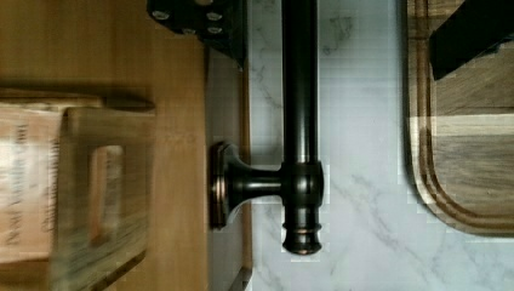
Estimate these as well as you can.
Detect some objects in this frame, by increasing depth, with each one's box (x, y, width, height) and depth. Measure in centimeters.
brown box: [0, 90, 154, 200]; 13.4 cm
wooden cutting board: [407, 0, 107, 235]; 27.5 cm

